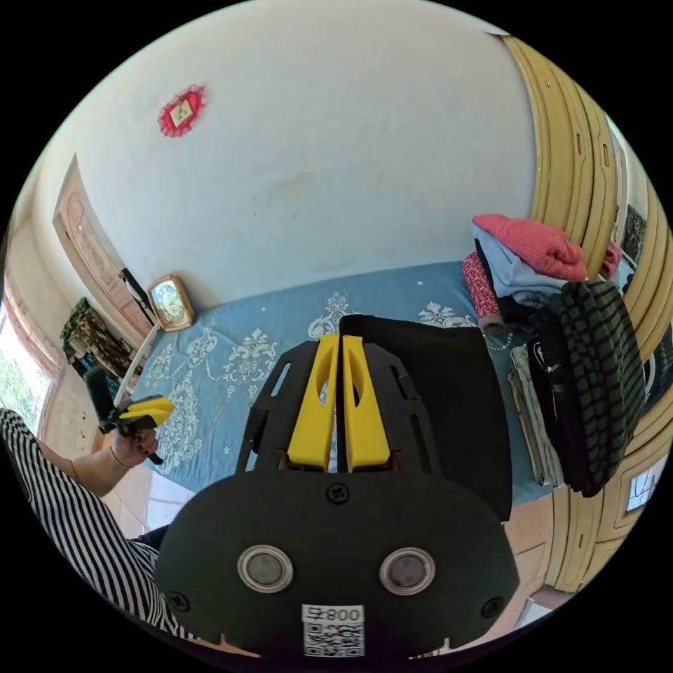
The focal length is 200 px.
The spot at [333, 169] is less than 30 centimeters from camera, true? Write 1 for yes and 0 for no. 0
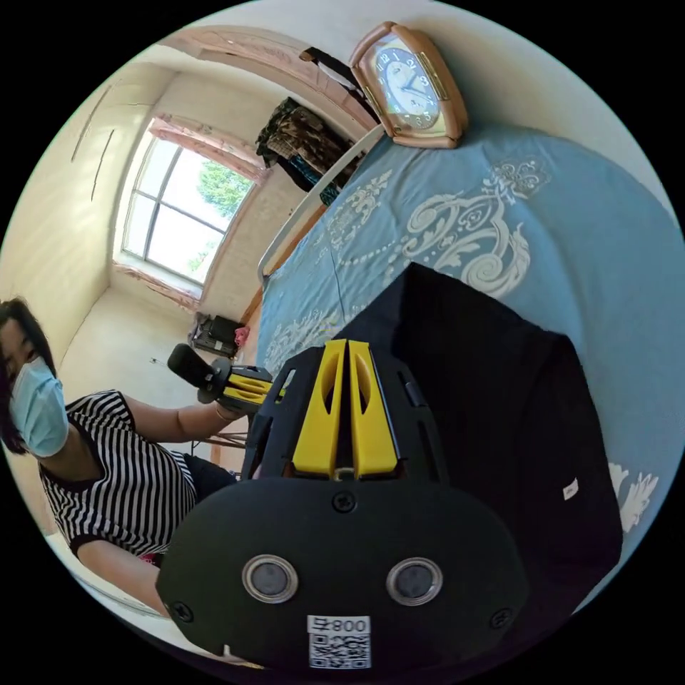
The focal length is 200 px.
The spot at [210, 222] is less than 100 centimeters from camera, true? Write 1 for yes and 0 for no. 0
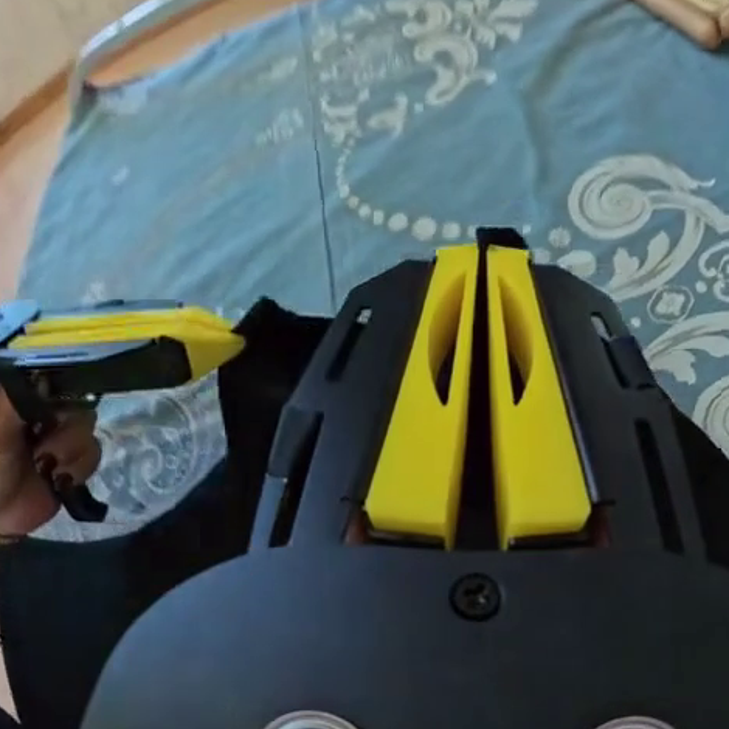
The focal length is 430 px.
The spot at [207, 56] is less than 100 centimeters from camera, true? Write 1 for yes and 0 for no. 1
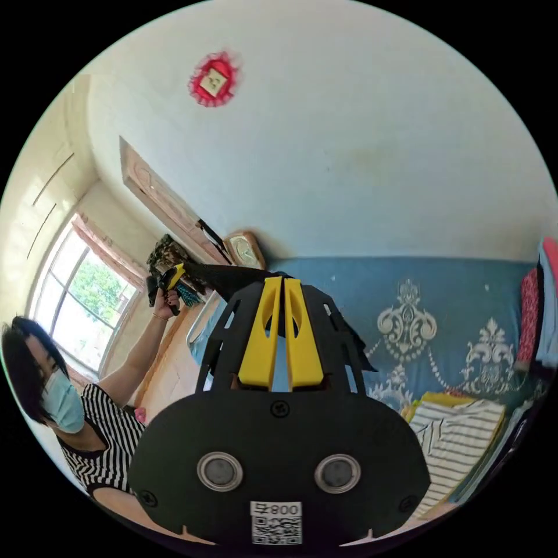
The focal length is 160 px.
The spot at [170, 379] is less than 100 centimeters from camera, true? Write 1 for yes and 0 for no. 0
